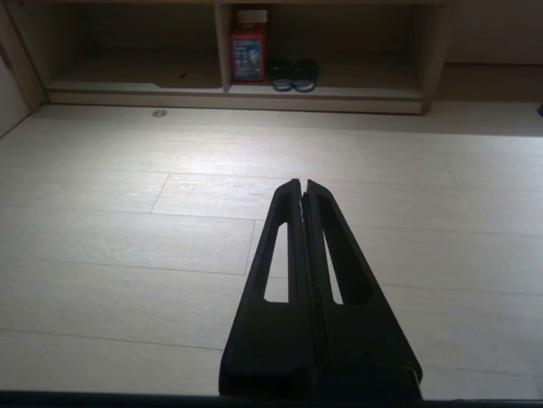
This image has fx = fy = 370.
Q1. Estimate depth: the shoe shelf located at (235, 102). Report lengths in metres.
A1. About 1.53 m

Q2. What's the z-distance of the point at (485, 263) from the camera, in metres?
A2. About 0.94 m

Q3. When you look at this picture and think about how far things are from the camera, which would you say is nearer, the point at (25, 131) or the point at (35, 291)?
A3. The point at (35, 291)

